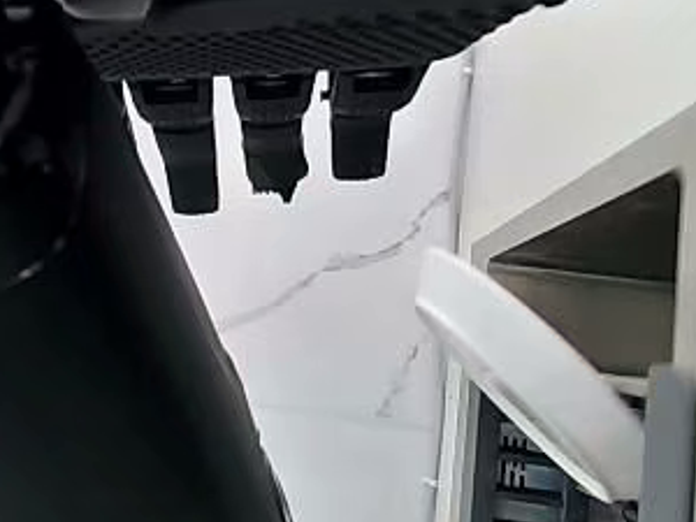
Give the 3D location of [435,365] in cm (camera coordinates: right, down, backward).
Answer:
(7.6, 9.6, -67.3)

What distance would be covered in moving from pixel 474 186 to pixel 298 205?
168 mm

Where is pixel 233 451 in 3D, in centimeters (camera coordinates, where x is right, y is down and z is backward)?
(-1.2, 1.9, -7.0)

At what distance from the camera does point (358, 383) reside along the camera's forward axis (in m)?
0.670

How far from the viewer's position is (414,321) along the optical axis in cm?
67.7

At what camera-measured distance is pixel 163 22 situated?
5.9cm

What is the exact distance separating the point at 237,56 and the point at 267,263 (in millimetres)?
606

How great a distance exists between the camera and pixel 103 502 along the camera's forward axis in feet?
0.206

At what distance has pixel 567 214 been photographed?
0.339 metres

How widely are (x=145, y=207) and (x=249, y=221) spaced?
0.634 meters

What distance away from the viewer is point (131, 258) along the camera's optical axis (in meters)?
0.058

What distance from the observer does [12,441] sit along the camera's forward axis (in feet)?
0.188

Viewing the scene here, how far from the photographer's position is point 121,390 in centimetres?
5.9

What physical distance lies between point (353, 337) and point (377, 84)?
542 mm

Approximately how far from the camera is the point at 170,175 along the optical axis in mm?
167

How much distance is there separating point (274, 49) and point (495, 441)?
474 millimetres

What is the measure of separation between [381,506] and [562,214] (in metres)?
0.403

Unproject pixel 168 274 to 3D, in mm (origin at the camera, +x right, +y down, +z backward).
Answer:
(-16, 1, -62)
